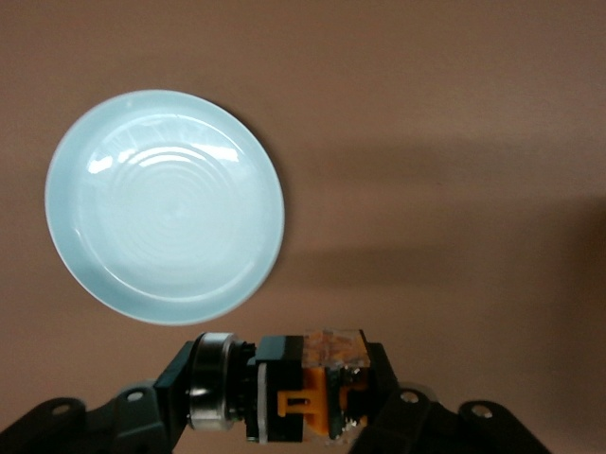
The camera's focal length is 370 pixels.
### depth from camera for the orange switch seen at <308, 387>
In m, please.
Depth: 0.123 m.

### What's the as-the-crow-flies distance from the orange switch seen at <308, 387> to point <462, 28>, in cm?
Best guess: 28.9 cm.

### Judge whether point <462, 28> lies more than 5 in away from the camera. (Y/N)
Y

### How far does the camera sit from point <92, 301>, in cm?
Roughly 31.7 cm.

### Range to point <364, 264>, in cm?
Approximately 31.7 cm.

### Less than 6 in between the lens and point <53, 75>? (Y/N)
N

